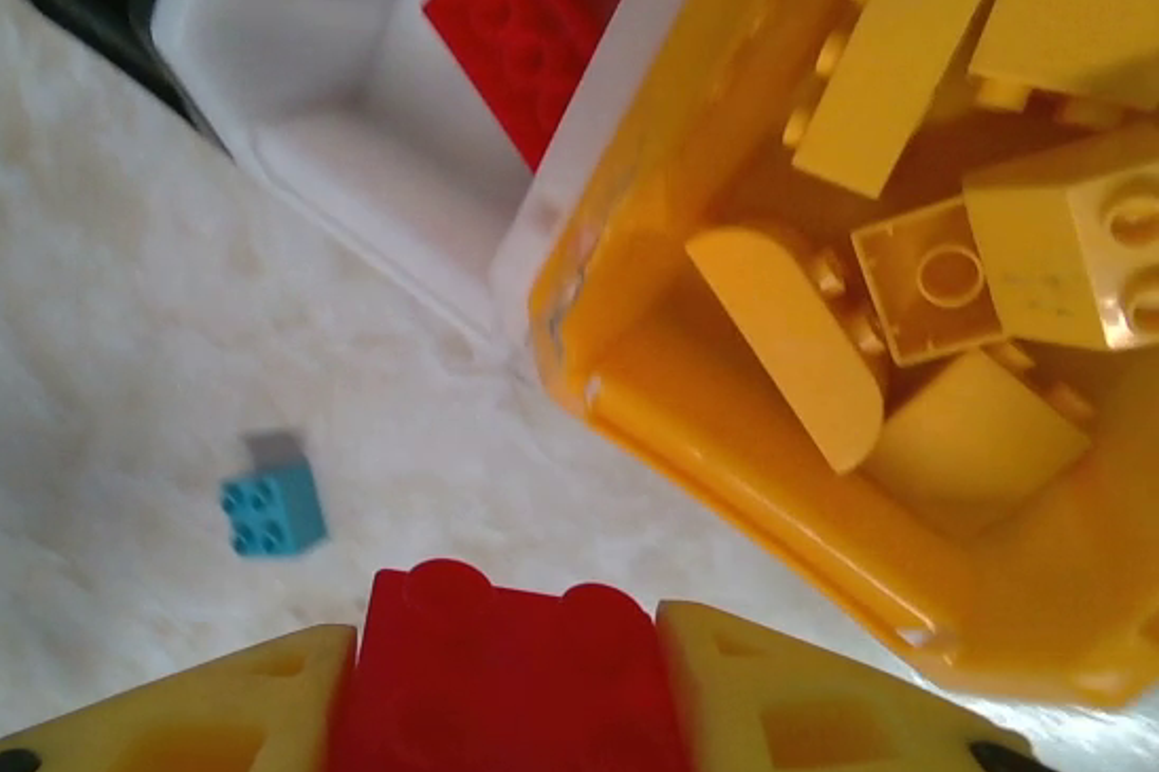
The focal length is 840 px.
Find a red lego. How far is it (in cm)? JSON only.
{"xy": [508, 715], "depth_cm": 7.0}
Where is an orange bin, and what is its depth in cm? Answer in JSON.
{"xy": [1035, 608], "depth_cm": 15.6}
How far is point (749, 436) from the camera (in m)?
0.200
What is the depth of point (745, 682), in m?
0.073
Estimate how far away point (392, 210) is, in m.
0.229
